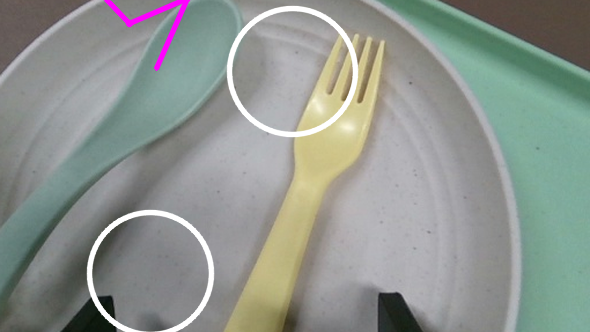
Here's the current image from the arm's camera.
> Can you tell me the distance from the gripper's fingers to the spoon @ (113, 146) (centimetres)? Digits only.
7.6
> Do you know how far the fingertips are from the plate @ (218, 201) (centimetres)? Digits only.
4.1
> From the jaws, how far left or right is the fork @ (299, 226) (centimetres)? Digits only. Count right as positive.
+1.8
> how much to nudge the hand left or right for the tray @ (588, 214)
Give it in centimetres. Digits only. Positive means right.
+12.1
